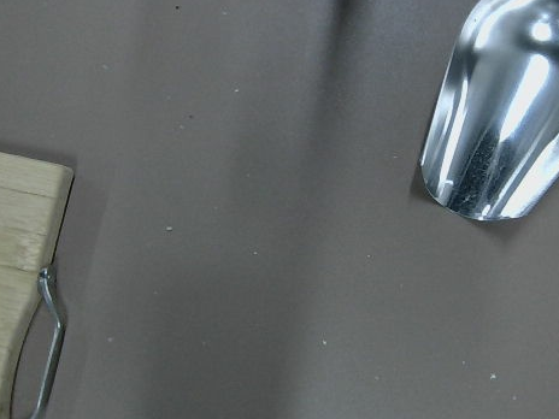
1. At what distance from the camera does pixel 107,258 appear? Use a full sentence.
The photo places pixel 107,258 at a depth of 35.4 cm.
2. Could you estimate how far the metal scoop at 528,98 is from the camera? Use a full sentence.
The distance between the lens and the metal scoop at 528,98 is 31.4 cm.
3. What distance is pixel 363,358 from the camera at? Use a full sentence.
In camera coordinates, pixel 363,358 has a depth of 33.8 cm.
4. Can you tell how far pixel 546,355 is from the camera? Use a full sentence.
Pixel 546,355 appears at a camera distance of 33.0 cm.
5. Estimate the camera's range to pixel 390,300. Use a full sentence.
The depth of pixel 390,300 is 34.0 cm.
